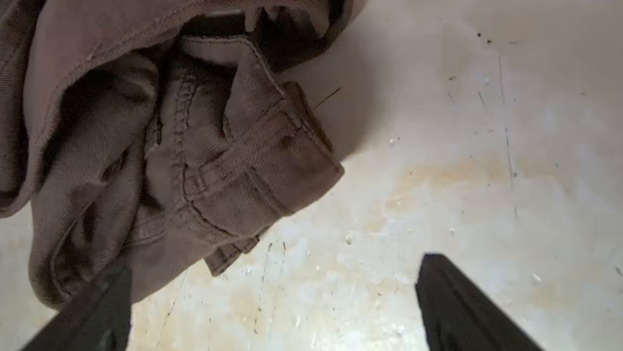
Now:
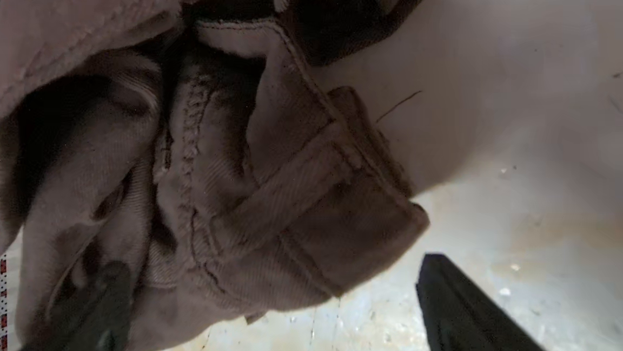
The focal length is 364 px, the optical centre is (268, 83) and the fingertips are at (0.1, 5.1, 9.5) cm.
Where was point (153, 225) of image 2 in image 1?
[141, 192]
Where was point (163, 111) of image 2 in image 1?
[158, 101]
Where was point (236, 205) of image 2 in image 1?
[218, 155]
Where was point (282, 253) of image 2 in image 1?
[249, 184]
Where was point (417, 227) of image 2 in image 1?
[335, 169]
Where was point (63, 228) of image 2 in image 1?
[77, 184]
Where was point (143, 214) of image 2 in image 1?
[135, 182]
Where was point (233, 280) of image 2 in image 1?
[213, 210]
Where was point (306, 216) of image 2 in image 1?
[265, 157]
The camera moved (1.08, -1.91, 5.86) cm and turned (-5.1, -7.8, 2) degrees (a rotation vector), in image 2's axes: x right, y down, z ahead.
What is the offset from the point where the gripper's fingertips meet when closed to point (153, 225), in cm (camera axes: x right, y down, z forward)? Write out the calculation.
Match in image 1: (141, 192)
Lens distortion: small
Corrected for the turn = (141, 192) rotated by (5.1, 7.8, -2) degrees = (200, 158)
Parallax in y = 158 - 225 = -67 px
Pixels from centre = 158 - 83 = 75 px
Depth = (focal length * move down - pixels from centre * move ahead) / parallax = (364 * (-1.91) - 75 * 5.86) / (-67) = (-695.24 - 439.5) / (-67) = -1134.74 / (-67) = 16.9 cm
Right of the camera ≈ -5.4 cm
Down from the camera ≈ 6.2 cm
Offset = (right, down, depth) - fingertips = (-5.4, 6.2, 16.9) - (0.1, 5.1, 9.5) = (-5.5, 1.1, 7.4) cm
Between the fingers? no
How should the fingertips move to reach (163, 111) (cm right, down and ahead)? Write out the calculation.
Match in image 1: (158, 101)
Lens distortion: small
Corrected for the turn = (158, 101) rotated by (5.1, 7.8, -2) degrees = (210, 71)
Parallax in x = 210 - 163 = 47 px
Pixels from centre = 210 - 268 = -58 px
Depth = (focal length * move right - pixels from centre * move ahead) / parallax = (364 * 1.08 - (-58) * 5.86) / 47 = (393.12 - (-339.88)) / 47 = 733 / 47 = 15.6 cm
Right of the camera = (x - centre x) * depth / focal length = (163 - 268) * 15.6 / 364 = -4.5 cm
Down from the camera = (y - centre y) * depth / focal length = (111 - 83) * 15.6 / 364 = 1.2 cm
Offset = (right, down, depth) - fingertips = (-4.5, 1.2, 15.6) - (0.1, 5.1, 9.5) = (-4.6, -3.9, 6.1) cm
Between the fingers? no
